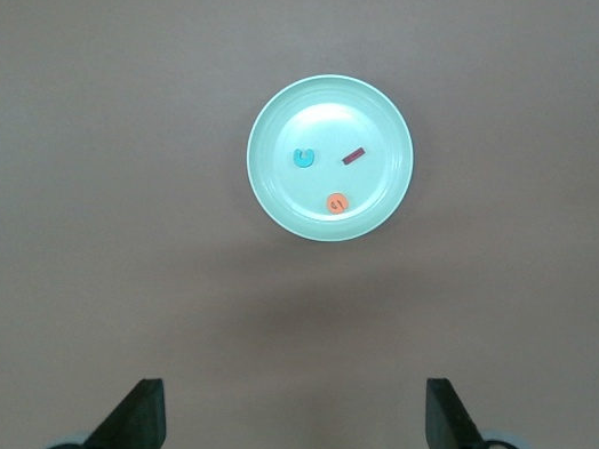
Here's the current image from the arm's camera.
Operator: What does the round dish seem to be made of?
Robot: Smooth, shiny plastic, by the look of it.
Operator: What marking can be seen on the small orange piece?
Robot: It has a dark marking on its face that looks like an S or a 5.
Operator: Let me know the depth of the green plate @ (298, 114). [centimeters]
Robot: 53.5 cm.
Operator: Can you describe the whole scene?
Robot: A round, pale turquoise plate sits on a plain grey-brown surface, with three small pieces on it: a blue curved one, a dark red bar and an orange round one. Two dark gripper fingers show at the bottom edge of the photo, and the rest of the surface is empty apart from some soft shadows.
